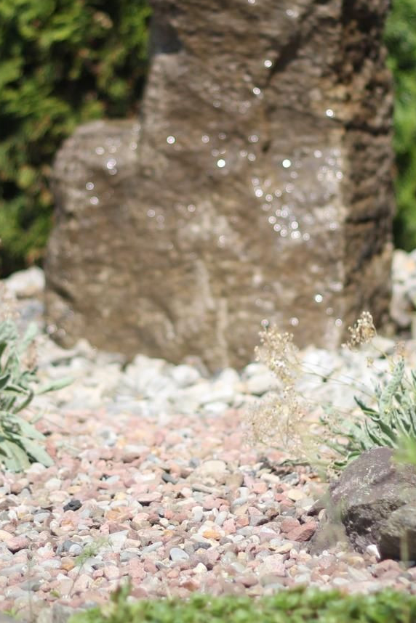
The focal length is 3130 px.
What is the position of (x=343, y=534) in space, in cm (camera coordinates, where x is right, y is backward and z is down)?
(32, -733, 52)

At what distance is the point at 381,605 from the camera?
6.25 meters

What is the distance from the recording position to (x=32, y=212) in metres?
12.3

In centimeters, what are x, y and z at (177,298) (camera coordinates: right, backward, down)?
(-10, -1021, -4)

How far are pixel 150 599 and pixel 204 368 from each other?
358 centimetres

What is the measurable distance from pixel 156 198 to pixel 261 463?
1939mm

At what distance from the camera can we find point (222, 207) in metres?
10.1

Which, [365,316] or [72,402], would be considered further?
[72,402]

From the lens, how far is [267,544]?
7.45 m

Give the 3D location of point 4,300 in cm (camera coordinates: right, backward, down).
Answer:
(-60, -928, -3)

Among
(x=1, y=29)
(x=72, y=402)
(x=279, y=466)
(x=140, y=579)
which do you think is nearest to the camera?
(x=140, y=579)

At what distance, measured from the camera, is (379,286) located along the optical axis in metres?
10.6

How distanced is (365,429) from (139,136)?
2633 millimetres

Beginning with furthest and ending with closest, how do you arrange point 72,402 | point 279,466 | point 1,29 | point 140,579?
point 1,29 → point 72,402 → point 279,466 → point 140,579

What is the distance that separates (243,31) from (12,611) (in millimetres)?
3630

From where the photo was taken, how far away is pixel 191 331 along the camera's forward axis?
10.2m

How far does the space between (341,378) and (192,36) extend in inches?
53.6

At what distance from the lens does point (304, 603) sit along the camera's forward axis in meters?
6.38

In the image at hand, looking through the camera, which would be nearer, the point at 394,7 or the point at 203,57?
the point at 203,57

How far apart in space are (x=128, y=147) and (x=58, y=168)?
13.2 inches

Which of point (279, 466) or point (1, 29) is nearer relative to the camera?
point (279, 466)

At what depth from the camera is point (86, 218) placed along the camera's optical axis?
10.4m

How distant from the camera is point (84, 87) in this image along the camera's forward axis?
39.9ft
